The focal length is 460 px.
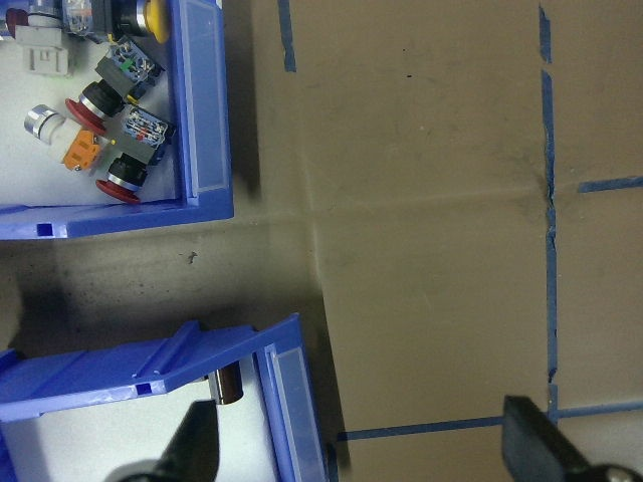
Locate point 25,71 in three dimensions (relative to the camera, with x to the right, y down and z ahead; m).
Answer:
(-0.260, -0.146, 0.400)

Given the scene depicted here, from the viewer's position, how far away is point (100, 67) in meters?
0.397

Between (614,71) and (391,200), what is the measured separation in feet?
0.787

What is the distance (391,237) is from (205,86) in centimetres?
21.8

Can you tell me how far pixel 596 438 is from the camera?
0.498 meters

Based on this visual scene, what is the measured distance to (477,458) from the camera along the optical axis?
49.9cm

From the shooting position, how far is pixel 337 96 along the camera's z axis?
43.4 centimetres

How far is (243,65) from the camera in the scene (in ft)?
1.404

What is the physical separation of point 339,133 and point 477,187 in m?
0.144

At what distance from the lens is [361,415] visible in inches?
19.23

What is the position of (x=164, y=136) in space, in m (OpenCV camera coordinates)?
(-0.144, -0.093, 0.416)

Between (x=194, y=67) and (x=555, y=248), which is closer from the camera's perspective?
(x=194, y=67)

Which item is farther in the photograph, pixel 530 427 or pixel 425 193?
pixel 425 193

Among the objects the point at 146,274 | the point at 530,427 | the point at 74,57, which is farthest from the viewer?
the point at 146,274

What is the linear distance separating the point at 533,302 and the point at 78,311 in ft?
1.505

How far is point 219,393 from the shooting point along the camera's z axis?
16.81 inches

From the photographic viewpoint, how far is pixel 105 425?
1.518 feet

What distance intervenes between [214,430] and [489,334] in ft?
1.287

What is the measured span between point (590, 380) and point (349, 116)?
370 mm

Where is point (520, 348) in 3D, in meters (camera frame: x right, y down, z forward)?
(0.201, 0.112, 0.479)

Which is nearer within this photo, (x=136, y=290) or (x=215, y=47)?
(x=215, y=47)

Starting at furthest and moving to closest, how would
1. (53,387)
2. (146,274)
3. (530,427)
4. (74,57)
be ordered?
(146,274) → (74,57) → (53,387) → (530,427)

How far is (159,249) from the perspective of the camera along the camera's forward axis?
456 millimetres
